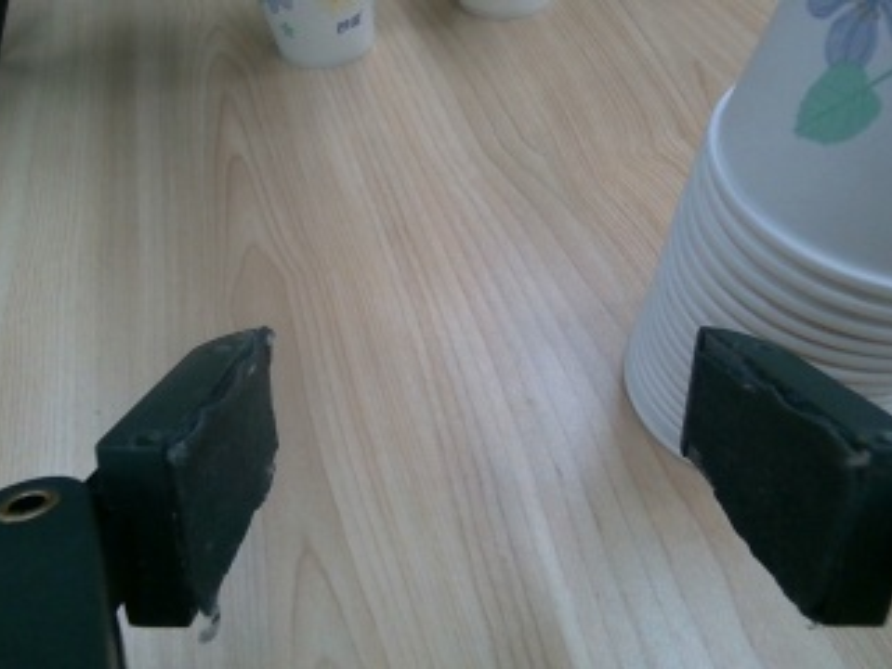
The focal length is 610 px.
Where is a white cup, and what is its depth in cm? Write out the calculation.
Pixel: (321, 29)
Endpoints: (274, 33), (372, 33)
Span in the image = 372 - 274 = 98 px
Actual span ≈ 5.0 cm
Distance = focal length · actual span / span in the image = 610 · 5.0 / 98 = 31.1 cm
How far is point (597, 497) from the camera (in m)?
0.182
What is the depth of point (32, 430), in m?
0.211
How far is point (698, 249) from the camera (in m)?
0.136
